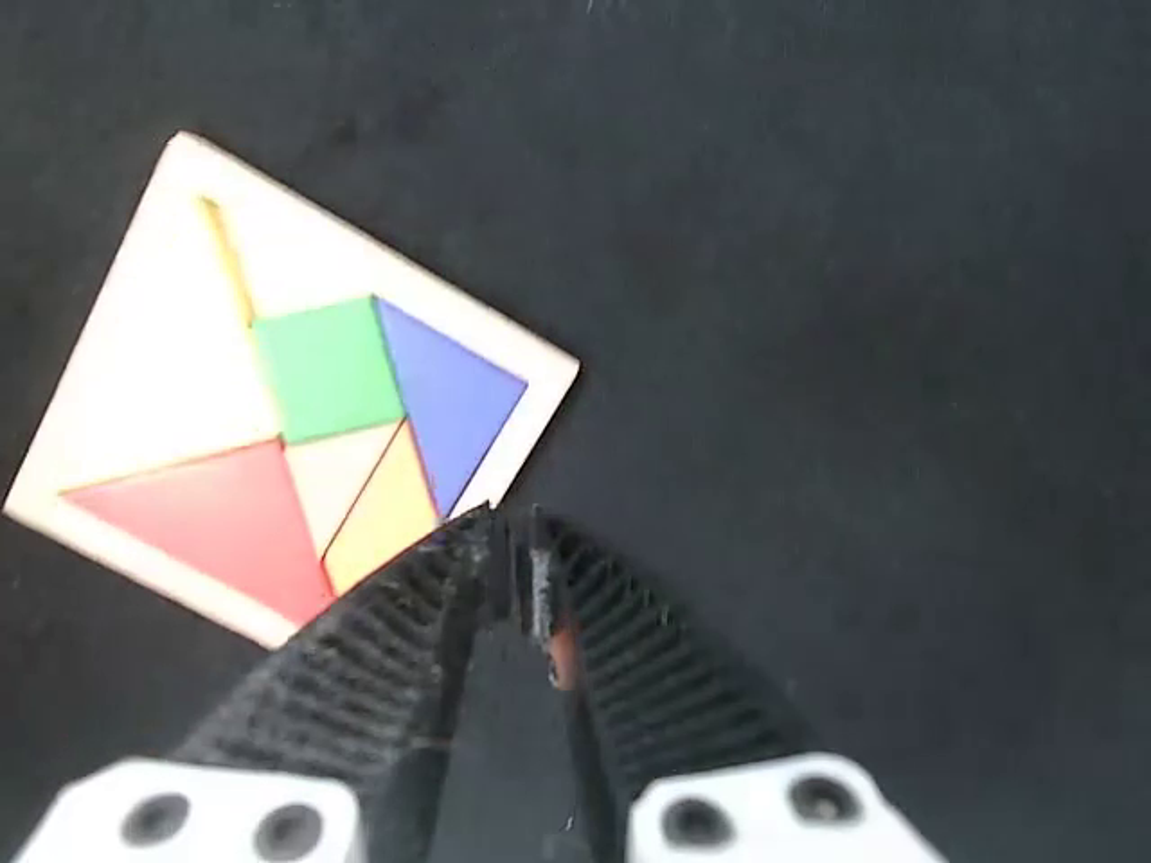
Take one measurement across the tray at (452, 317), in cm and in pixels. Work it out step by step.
Real size: about 12.7 cm
Edge pixels: (181, 603), (381, 243)
Size in the image = sqrt((381 - 181)^2 + (603 - 243)^2) = 412 px
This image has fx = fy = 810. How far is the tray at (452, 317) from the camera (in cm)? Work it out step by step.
Depth = focal length * real size / size in the image = 810 * 12.7 / 412 = 25.0 cm
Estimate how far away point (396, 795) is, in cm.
8.2
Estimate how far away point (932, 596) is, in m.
0.256
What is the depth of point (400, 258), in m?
0.230
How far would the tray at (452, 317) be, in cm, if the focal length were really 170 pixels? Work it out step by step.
Depth = focal length * real size / size in the image = 170 * 12.7 / 412 = 5.2 cm
